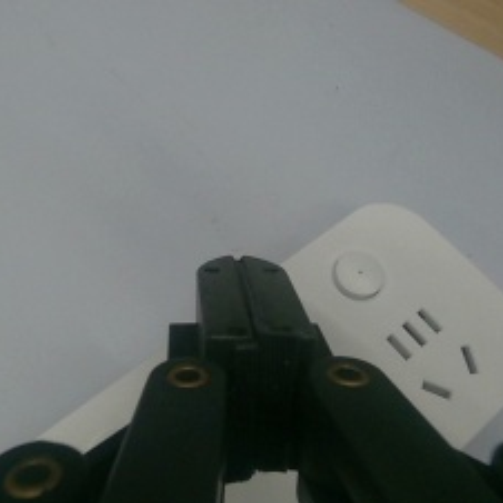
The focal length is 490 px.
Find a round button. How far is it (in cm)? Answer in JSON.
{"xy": [357, 272], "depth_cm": 14.0}
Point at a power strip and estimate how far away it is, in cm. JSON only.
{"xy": [408, 310], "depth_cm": 13.7}
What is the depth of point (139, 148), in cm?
19.7
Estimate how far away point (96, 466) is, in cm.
6.2
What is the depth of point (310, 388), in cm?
6.9
